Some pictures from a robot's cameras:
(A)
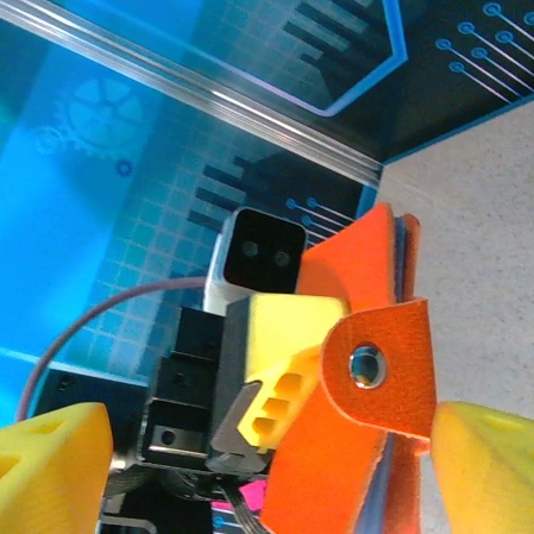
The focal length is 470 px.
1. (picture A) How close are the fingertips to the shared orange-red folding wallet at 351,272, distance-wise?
7.4 cm
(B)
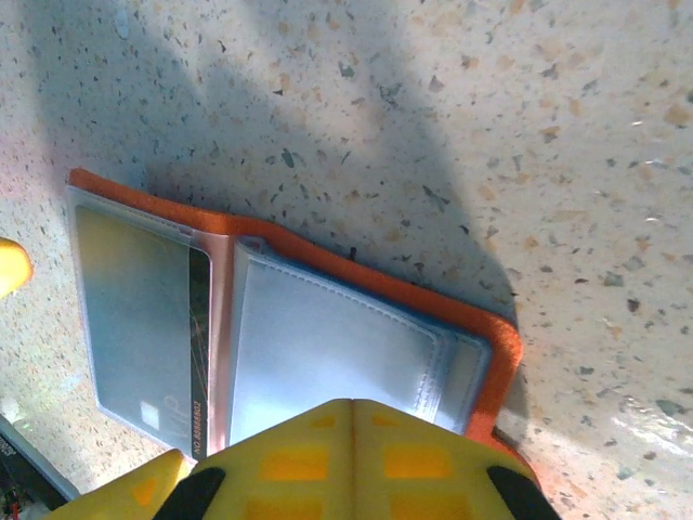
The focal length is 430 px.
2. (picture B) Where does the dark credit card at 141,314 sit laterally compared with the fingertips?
left by 6.8 cm
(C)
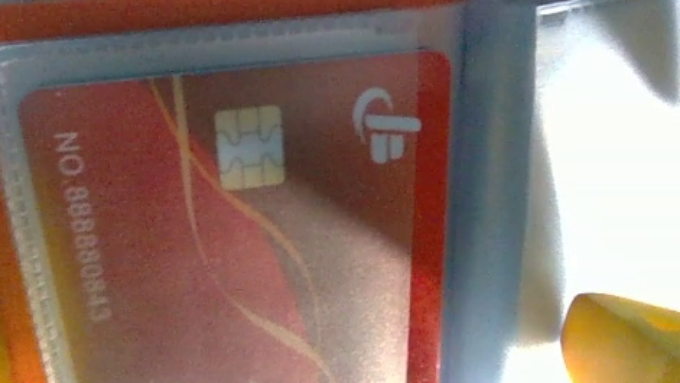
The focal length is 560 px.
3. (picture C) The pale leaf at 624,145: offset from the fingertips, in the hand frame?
right by 5.2 cm, up by 2.9 cm, forward by 0.8 cm
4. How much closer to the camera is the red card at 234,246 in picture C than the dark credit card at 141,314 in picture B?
5.8 cm
